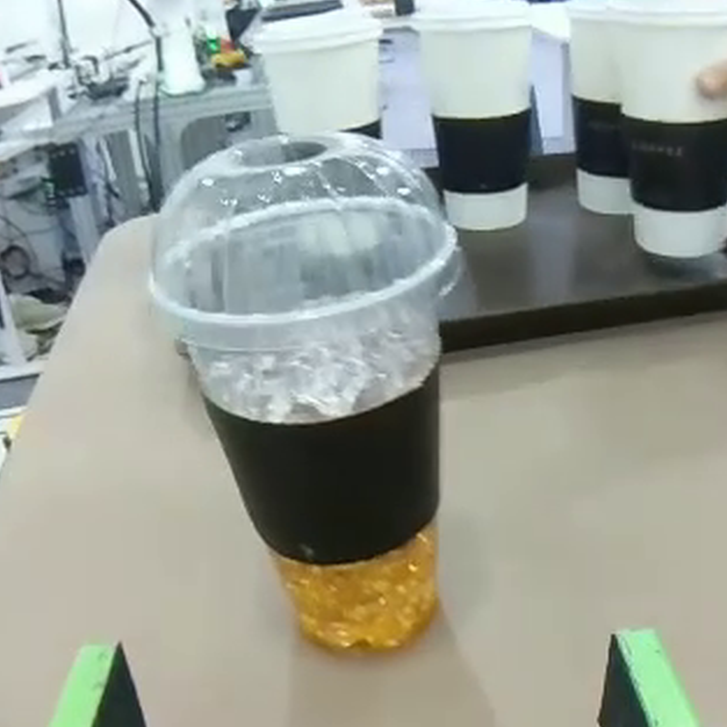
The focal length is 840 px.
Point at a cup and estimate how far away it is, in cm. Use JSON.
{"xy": [474, 38], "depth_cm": 54.5}
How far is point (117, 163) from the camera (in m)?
2.229
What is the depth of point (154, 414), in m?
0.449
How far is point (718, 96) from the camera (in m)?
0.465
